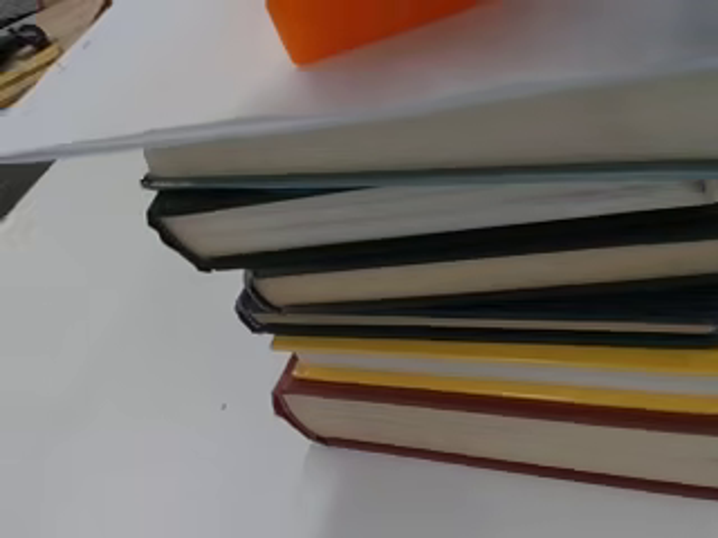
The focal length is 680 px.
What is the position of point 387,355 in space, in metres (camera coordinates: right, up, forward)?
(0.008, -0.029, 0.230)

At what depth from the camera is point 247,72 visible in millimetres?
157

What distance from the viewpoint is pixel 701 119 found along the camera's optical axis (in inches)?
5.06

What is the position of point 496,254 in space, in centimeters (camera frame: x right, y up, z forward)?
(3.7, 0.4, 18.5)

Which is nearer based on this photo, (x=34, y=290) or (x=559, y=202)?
(x=559, y=202)

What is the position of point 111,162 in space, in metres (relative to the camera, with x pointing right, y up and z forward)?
(-0.208, 0.089, 0.569)

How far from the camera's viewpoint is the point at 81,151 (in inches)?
6.19

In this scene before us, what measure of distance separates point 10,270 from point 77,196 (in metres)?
0.079

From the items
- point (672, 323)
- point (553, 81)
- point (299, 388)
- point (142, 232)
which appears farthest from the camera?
point (142, 232)

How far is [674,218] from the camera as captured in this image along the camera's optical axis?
0.165 m

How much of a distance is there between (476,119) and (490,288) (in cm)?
6.7

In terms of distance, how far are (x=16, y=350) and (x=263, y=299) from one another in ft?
0.895

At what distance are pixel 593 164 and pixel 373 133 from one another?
48mm

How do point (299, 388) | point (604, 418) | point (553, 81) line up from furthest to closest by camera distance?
point (299, 388) → point (604, 418) → point (553, 81)

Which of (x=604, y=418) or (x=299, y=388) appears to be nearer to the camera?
(x=604, y=418)

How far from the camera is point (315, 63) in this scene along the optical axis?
0.150 metres

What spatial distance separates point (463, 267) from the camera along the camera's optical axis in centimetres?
19.3

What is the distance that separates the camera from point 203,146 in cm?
17.9

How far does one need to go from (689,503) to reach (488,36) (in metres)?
0.169

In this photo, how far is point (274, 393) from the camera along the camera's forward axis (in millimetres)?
268

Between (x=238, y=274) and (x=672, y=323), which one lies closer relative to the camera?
(x=672, y=323)

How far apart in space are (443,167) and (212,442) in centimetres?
20.9

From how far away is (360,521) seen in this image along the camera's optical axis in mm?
260
